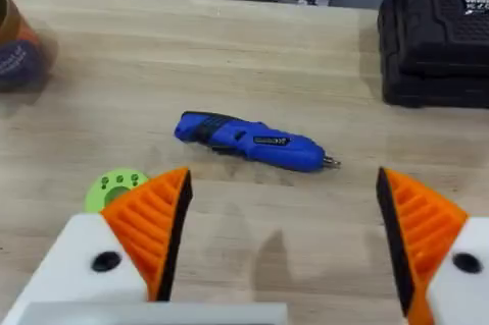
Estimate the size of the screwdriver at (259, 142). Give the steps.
Real span ≈ 22.4 cm
Edge pixels: (177, 122), (336, 161)
Span in pixels = √((336 - 177)² + (161 - 122)²) = 164 px
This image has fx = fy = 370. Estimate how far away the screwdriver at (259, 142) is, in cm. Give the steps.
Distance from the camera = focal length · real span / span in pixels = 370 · 22.4 / 164 = 50.5 cm
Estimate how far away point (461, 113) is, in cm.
55.5
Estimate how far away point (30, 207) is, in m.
0.495
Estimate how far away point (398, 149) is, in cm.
53.4
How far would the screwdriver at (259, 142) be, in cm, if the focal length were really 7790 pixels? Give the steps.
Distance from the camera = focal length · real span / span in pixels = 7790 · 22.4 / 164 = 1064.0 cm
